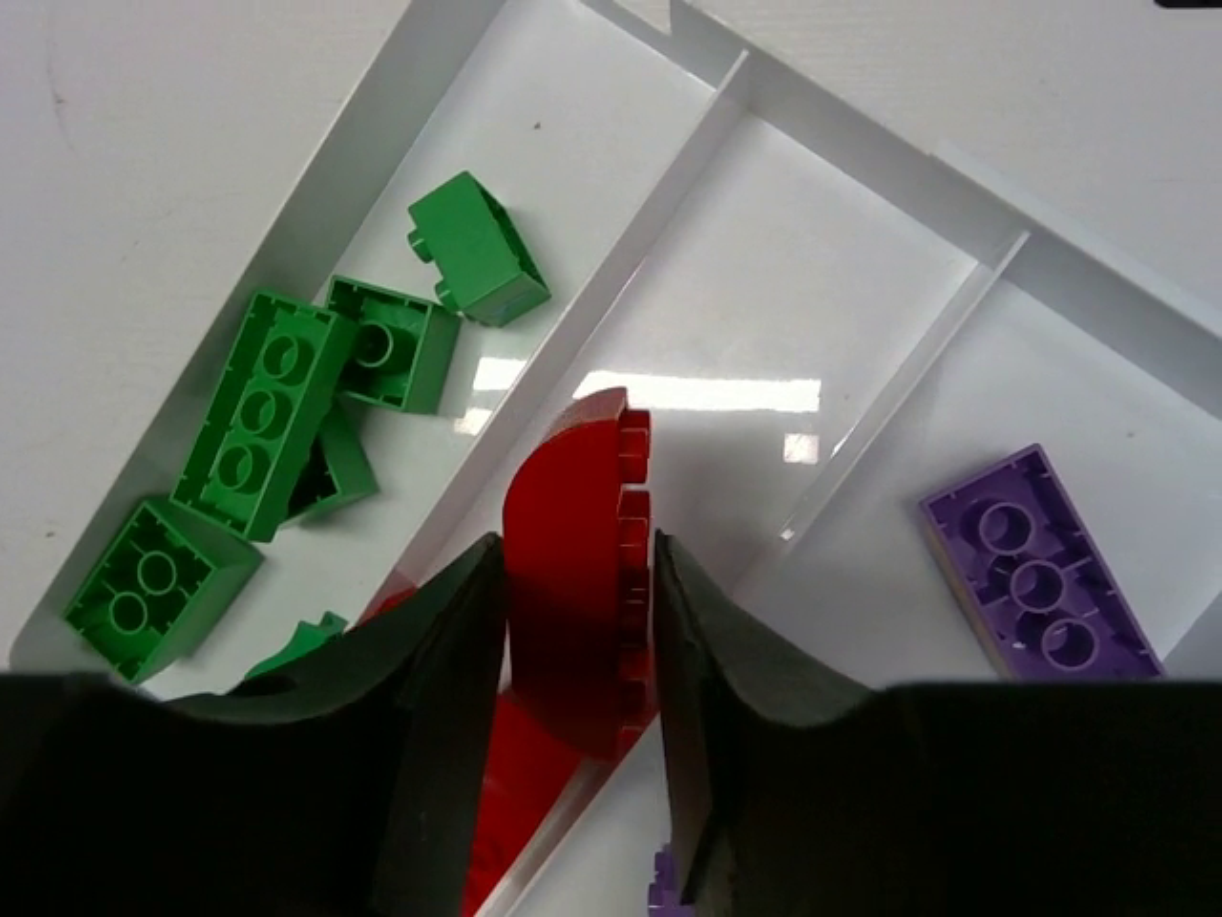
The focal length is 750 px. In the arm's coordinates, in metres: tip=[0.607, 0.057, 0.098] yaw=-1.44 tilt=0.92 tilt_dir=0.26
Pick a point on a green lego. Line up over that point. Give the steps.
Green lego: at (464, 230)
Going straight down, the gripper lands at: (579, 553)
Gap right in the picture: about -0.039 m
Gap up in the picture: about 0.080 m
Picture right, in the arm's axes = (cos(yaw), sin(yaw)) = (cos(-1.44), sin(-1.44)) = (0.130, -0.991)
Picture up, in the arm's axes = (-sin(yaw), cos(yaw)) = (0.991, 0.130)
Move = gap right * picture right + gap up * picture up = -0.039 * (0.130, -0.991) + 0.080 * (0.991, 0.130) = (0.074, 0.049) m
Target = tip + move = (0.607, 0.057) + (0.074, 0.049) = (0.681, 0.106) m
Distance to move = sqrt(0.074^2 + 0.049^2) = 0.089 m
Lined up to begin with (within 0.02 m)? 0.089 >= 0.02, so no
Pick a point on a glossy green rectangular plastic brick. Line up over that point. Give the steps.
Glossy green rectangular plastic brick: at (291, 352)
Going straight down, the gripper lands at: (579, 553)
Gap right in the picture: about -0.092 m
Gap up in the picture: about 0.050 m
Picture right, in the arm's axes = (cos(yaw), sin(yaw)) = (cos(-1.44), sin(-1.44)) = (0.130, -0.991)
Picture up, in the arm's axes = (-sin(yaw), cos(yaw)) = (0.991, 0.130)
Move = gap right * picture right + gap up * picture up = -0.092 * (0.130, -0.991) + 0.050 * (0.991, 0.130) = (0.038, 0.098) m
Target = tip + move = (0.607, 0.057) + (0.038, 0.098) = (0.645, 0.155) m
Distance to move = sqrt(0.038^2 + 0.098^2) = 0.105 m
Lined up to begin with (within 0.02 m)? 0.105 >= 0.02, so no
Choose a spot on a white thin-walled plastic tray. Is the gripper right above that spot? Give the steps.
White thin-walled plastic tray: at (846, 319)
Going straight down, the gripper lands at: (579, 553)
Gap right in the picture: about 0.061 m
Gap up in the picture: about 0.061 m
Picture right, in the arm's axes = (cos(yaw), sin(yaw)) = (cos(-1.44), sin(-1.44)) = (0.130, -0.991)
Picture up, in the arm's axes = (-sin(yaw), cos(yaw)) = (0.991, 0.130)
Move = gap right * picture right + gap up * picture up = 0.061 * (0.130, -0.991) + 0.061 * (0.991, 0.130) = (0.068, -0.053) m
Target = tip + move = (0.607, 0.057) + (0.068, -0.053) = (0.675, 0.004) m
Distance to move = sqrt(0.068^2 + (-0.053)^2) = 0.086 m
Lined up (within 0.02 m)? 0.086 >= 0.02, so no
